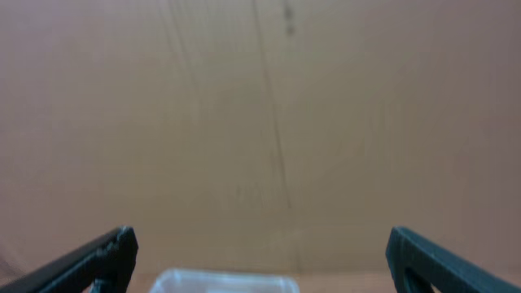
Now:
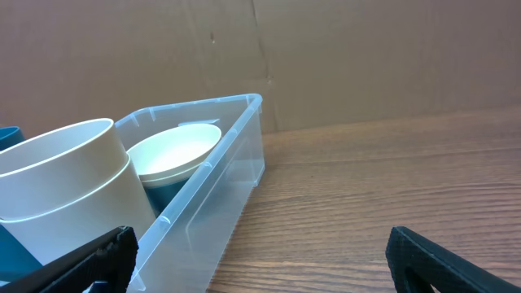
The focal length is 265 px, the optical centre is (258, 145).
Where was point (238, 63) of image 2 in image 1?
[265, 214]
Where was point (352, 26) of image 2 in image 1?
[383, 193]
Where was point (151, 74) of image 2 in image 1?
[174, 217]
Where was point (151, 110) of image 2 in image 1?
[178, 278]
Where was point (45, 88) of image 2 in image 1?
[59, 219]
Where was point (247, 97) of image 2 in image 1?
[282, 281]
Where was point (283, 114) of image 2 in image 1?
[309, 257]
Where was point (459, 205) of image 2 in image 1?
out of view
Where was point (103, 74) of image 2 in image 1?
[123, 213]
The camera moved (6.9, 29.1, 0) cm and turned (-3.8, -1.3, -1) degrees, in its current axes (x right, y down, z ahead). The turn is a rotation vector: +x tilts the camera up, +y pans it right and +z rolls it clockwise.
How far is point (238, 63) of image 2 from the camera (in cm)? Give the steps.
Same point in image 1: (265, 214)
Lens distortion: small
With the camera's turn undone = (265, 214) rotated by (3.8, 1.3, 1) degrees = (270, 196)
Disparity in y = 196 − 63 = 133 px
Pixels from centre = 196 − 145 = 51 px
Depth = (focal length × move down − pixels from centre × move ahead) / disparity = (265 × 29.1 − 51 × 0) / 133 = (7711.5 − 0) / 133 = 7711.5 / 133 = 58.0 cm
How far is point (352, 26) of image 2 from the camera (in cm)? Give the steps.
Same point in image 1: (383, 193)
Lens distortion: small
With the camera's turn undone = (383, 193) rotated by (3.8, 1.3, 1) degrees = (388, 178)
Disparity in y = 178 − 26 = 152 px
Pixels from centre = 178 − 145 = 33 px
Depth = (focal length × move down − pixels from centre × move ahead) / disparity = (265 × 29.1 − 33 × 0) / 152 = (7711.5 − 0) / 152 = 7711.5 / 152 = 50.7 cm
